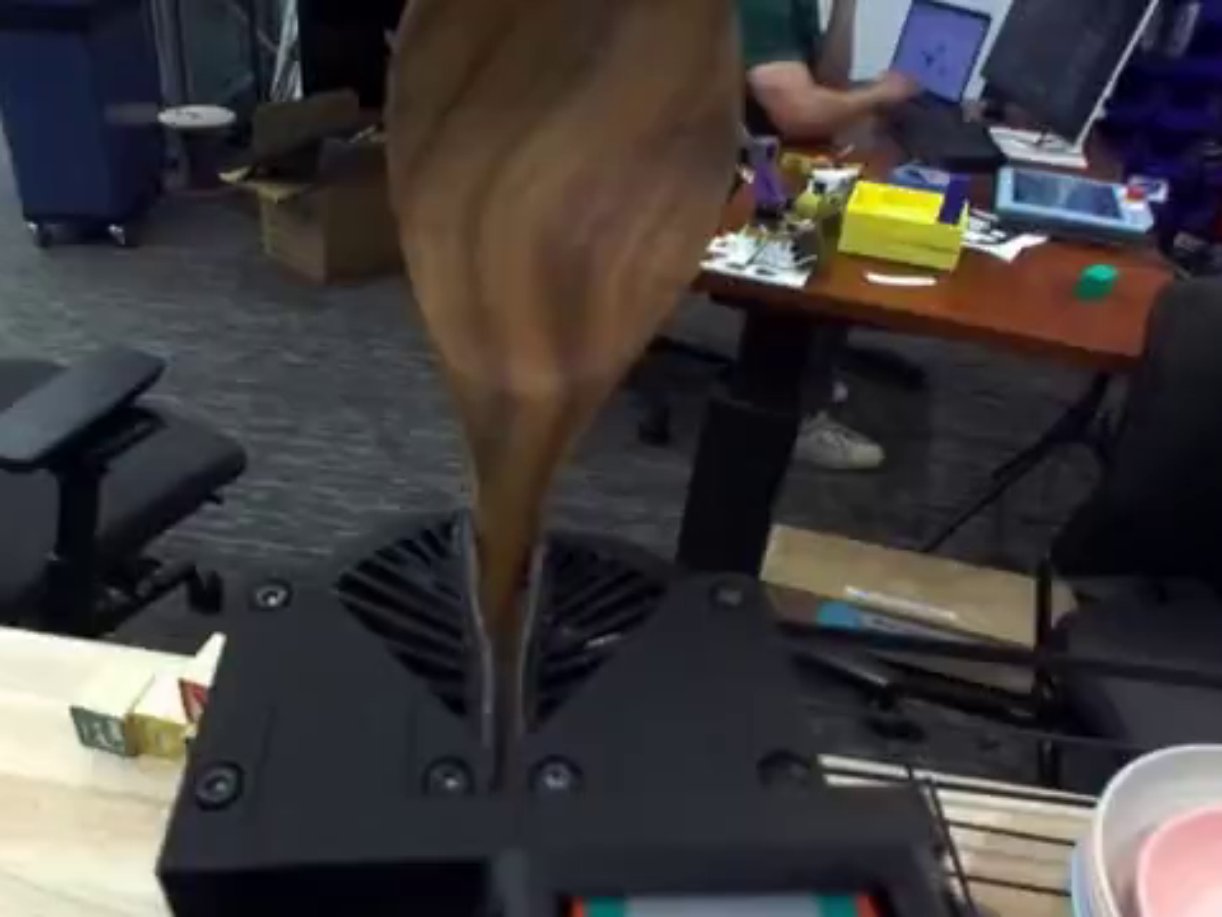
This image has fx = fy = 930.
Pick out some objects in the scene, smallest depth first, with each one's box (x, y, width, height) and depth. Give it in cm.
1. yellow box: [125, 665, 63, 94], 43.3 cm
2. yellow box: [838, 181, 129, 89], 132.0 cm
3. tablet: [995, 166, 158, 76], 152.0 cm
4. cardboard box: [764, 525, 310, 170], 174.4 cm
5. black monitor: [983, 0, 173, 148], 184.8 cm
6. laptop: [888, 0, 118, 173], 226.6 cm
7. small cardboard box: [227, 92, 175, 191], 286.0 cm
8. cardboard box: [257, 143, 145, 140], 295.5 cm

